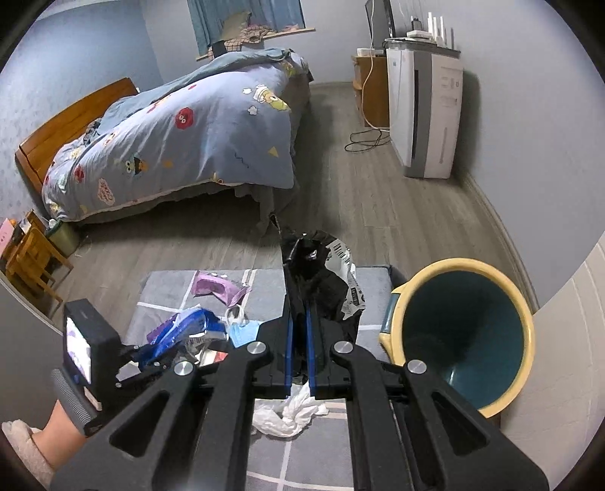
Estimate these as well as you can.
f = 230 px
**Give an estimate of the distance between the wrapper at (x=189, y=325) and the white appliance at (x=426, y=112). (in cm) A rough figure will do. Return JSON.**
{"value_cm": 97}

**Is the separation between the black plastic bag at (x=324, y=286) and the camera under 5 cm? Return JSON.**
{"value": false}

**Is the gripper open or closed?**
The gripper is nearly closed, with its fingertips pinched together.

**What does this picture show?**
A gripper works above a grey checked mat scattered with wrappers and other litter, beside an open bin in a bedroom with a bed and a tall white-and-grey appliance.

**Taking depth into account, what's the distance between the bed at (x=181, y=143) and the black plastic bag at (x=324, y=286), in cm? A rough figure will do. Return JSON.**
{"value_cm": 76}

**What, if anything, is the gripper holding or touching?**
It is holding a crumpled black plastic item with a white printed patch.

